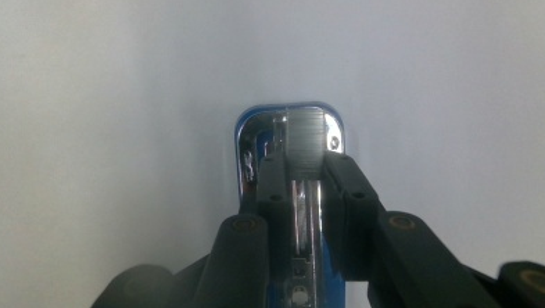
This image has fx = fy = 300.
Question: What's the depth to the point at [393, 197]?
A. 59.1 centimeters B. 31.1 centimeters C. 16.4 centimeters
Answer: C. 16.4 centimeters

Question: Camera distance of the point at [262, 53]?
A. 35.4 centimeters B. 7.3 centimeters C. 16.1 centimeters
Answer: C. 16.1 centimeters

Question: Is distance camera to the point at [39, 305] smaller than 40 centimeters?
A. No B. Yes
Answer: B. Yes

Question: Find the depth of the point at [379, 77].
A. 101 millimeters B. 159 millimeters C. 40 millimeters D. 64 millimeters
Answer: B. 159 millimeters

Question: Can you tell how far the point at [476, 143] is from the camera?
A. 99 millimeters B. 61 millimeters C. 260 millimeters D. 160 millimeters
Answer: D. 160 millimeters

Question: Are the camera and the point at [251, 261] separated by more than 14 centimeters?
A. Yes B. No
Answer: B. No

